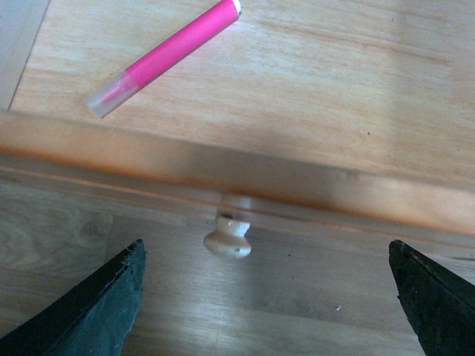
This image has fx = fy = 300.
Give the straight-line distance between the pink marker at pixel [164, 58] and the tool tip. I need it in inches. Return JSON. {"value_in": 6.3}
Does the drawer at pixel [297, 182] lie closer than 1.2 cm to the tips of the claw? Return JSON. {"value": false}
